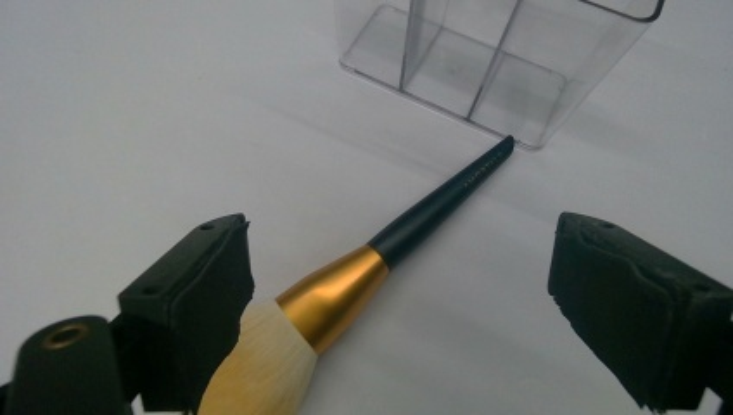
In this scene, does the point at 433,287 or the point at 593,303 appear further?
the point at 433,287

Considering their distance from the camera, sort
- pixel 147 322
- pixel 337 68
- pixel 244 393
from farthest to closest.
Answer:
pixel 337 68 > pixel 244 393 > pixel 147 322

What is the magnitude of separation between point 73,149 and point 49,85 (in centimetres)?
5.0

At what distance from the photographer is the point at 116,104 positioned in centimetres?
21.5

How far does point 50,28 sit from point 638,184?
1.175 ft

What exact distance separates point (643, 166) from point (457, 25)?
5.11 inches

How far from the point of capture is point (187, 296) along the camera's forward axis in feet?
0.213

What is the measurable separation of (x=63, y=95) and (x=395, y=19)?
0.655 feet

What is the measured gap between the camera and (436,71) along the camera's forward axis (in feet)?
0.616

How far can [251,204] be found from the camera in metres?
0.193

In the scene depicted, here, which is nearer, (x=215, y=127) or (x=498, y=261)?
(x=498, y=261)

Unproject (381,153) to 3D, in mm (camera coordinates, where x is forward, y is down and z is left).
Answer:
(204, -29, -8)

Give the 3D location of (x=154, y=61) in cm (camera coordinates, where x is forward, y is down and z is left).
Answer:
(22.6, -8.9, 12.8)

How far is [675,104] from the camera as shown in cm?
21.4

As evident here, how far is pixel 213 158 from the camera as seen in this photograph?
0.203 m

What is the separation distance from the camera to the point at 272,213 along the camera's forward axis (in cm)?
19.2

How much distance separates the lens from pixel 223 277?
79 mm
